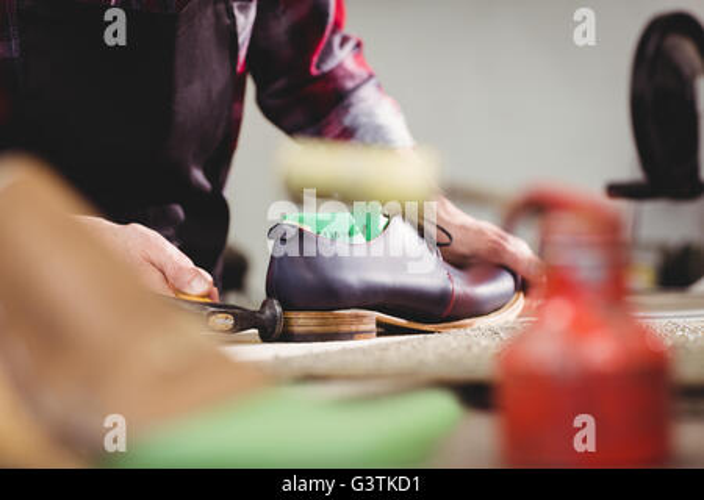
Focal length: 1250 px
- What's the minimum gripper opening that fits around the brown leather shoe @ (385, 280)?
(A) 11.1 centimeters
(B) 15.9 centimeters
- (A)
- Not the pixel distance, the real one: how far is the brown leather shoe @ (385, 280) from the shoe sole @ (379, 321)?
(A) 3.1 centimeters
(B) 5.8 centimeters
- (B)
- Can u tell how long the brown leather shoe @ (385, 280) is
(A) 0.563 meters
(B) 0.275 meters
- (B)
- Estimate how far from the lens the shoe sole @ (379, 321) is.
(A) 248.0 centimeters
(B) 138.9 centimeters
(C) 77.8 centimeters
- (B)
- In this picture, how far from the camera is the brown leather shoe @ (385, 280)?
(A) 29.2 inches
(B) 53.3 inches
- (B)
